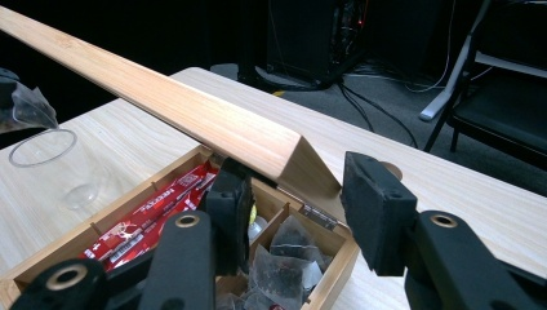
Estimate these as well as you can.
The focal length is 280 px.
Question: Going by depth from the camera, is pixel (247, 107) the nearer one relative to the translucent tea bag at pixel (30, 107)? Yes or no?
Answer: No

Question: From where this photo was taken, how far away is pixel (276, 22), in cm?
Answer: 176.3 centimetres

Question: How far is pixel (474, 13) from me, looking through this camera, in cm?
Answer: 160.4 centimetres

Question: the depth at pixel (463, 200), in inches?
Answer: 15.2 inches

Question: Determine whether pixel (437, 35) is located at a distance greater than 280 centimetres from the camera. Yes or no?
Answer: No

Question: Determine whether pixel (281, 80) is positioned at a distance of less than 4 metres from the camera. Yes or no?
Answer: Yes

